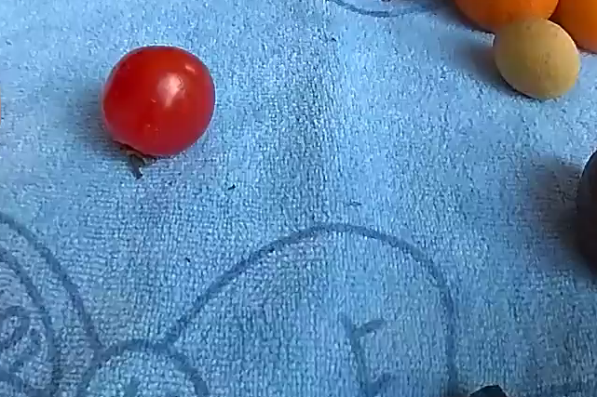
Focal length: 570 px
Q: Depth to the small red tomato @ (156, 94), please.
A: I'd say 13.3 centimetres.
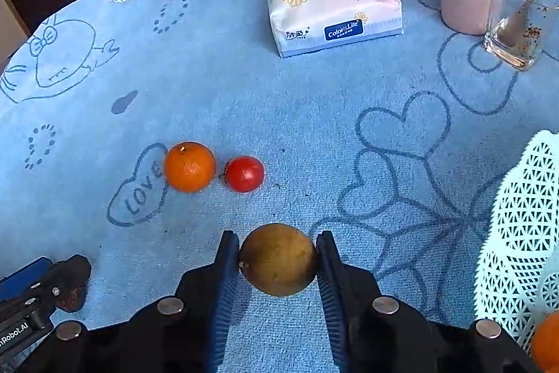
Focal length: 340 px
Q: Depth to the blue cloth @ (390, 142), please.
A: I'd say 23.8 centimetres.
